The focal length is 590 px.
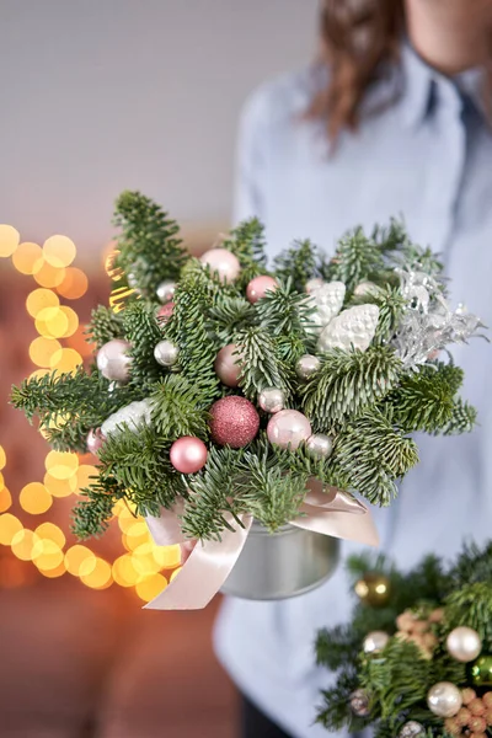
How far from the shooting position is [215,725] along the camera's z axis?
1.11m

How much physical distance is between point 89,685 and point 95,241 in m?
0.89

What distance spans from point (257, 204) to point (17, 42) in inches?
19.5

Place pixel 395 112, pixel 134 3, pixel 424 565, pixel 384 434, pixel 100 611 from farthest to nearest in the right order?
pixel 100 611
pixel 134 3
pixel 395 112
pixel 424 565
pixel 384 434

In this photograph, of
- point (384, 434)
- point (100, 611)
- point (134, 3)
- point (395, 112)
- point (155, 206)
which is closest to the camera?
point (384, 434)

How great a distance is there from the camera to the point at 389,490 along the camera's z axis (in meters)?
0.44

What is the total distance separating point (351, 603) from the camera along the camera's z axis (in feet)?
2.69

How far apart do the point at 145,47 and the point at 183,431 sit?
89cm

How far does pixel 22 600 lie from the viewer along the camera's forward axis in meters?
1.30

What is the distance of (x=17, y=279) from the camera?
128 centimetres

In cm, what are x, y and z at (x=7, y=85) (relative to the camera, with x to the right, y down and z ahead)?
(-41, -48, 102)

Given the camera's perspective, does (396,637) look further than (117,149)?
No

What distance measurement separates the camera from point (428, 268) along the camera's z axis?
55 cm

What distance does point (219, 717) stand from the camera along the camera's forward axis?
44.3 inches

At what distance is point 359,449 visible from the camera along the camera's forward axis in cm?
44

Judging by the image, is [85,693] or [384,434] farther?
[85,693]

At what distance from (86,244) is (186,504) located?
94cm

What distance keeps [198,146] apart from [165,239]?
710mm

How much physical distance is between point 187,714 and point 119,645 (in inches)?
8.3

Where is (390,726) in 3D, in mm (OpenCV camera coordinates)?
(126, 312, 520)

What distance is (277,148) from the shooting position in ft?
3.04

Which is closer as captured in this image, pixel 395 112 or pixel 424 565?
pixel 424 565

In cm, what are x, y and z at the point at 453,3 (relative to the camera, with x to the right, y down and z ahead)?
(25, -44, 71)
